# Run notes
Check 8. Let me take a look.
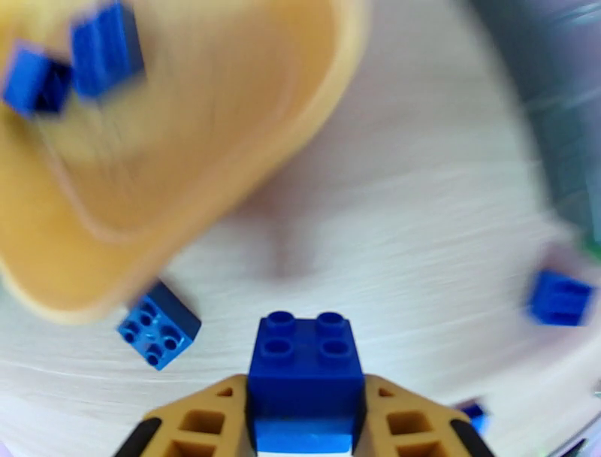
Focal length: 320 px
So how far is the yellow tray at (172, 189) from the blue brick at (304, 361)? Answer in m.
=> 0.099 m
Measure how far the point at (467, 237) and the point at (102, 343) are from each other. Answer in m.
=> 0.221 m
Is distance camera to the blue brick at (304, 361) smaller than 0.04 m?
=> no
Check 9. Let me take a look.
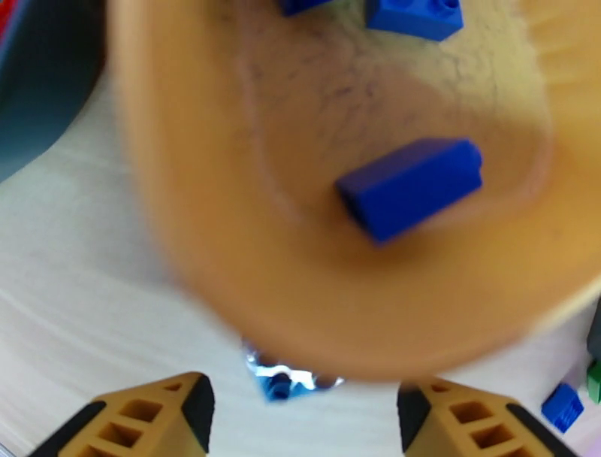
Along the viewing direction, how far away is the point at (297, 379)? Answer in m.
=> 0.106 m
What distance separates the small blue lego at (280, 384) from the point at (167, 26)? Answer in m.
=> 0.113 m
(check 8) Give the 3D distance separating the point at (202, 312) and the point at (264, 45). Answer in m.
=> 0.133 m
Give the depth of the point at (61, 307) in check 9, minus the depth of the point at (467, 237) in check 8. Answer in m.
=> -0.038 m
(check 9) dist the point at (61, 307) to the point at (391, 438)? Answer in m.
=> 0.190 m
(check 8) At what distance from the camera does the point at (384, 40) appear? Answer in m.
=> 0.128 m
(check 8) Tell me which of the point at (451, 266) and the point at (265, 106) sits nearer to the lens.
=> the point at (265, 106)
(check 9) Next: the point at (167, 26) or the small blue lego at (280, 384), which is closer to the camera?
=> the point at (167, 26)
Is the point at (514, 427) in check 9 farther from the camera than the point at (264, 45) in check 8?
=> no
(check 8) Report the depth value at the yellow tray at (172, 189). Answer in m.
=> 0.136 m
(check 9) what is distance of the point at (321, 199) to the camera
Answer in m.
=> 0.110 m
